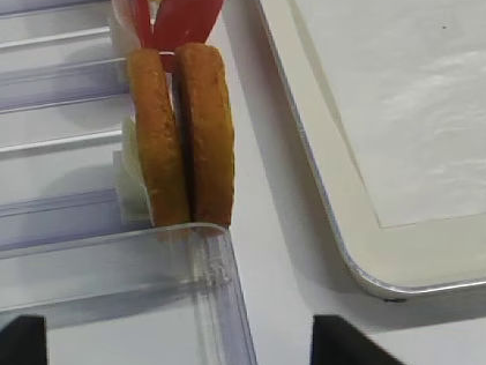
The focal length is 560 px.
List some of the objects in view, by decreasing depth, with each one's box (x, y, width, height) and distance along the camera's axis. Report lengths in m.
brown bread slice: [175, 43, 59, 185]; 0.251 m
brown bread slice: [127, 49, 63, 179]; 0.249 m

